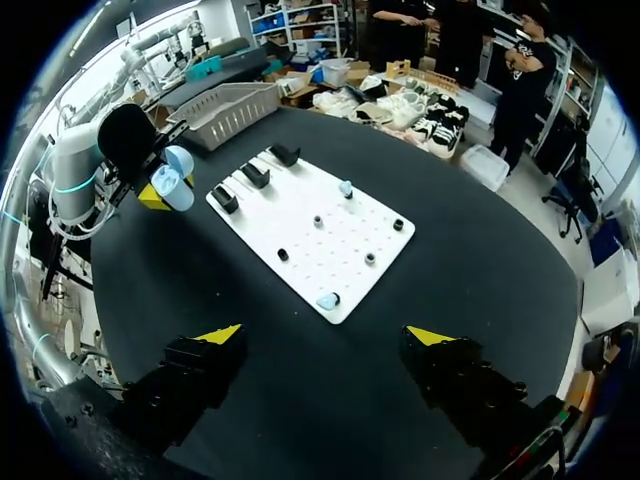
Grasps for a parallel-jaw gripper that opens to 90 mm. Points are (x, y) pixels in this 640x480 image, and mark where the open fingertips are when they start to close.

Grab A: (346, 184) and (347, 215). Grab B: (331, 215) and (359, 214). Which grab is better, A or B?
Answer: A

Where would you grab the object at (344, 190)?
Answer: [[331, 199], [358, 199]]

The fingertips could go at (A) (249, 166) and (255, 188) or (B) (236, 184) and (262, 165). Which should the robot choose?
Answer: B

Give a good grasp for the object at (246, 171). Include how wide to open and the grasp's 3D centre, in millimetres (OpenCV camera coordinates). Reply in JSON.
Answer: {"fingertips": [[242, 191], [266, 168]], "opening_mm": 57, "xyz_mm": [-110, -114, 309]}

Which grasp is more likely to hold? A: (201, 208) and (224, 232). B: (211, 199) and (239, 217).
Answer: B

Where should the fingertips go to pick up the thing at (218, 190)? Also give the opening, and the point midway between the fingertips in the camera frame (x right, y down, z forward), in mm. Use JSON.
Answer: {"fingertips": [[217, 213], [237, 194]], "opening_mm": 43, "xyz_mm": [-146, -71, 289]}

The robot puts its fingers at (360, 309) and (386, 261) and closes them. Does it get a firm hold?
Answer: No

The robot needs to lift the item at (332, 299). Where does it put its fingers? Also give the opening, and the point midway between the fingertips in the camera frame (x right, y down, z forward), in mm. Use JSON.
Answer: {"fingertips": [[321, 292], [337, 322]], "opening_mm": 36, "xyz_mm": [5, 57, 209]}

